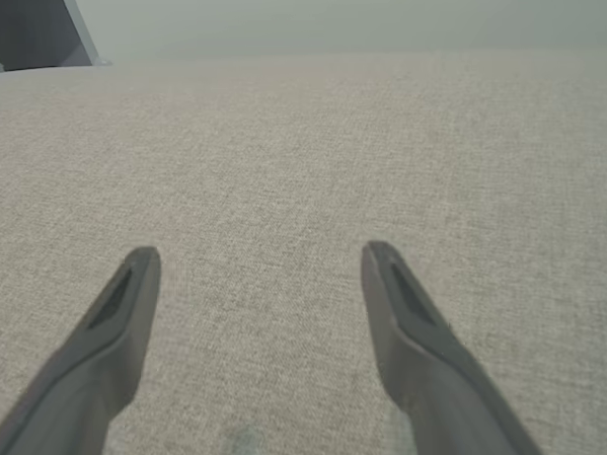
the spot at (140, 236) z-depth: 216 mm
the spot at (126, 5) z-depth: 699 mm
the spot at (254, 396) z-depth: 156 mm
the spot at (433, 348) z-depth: 84 mm
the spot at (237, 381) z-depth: 160 mm
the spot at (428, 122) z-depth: 254 mm
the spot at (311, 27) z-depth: 622 mm
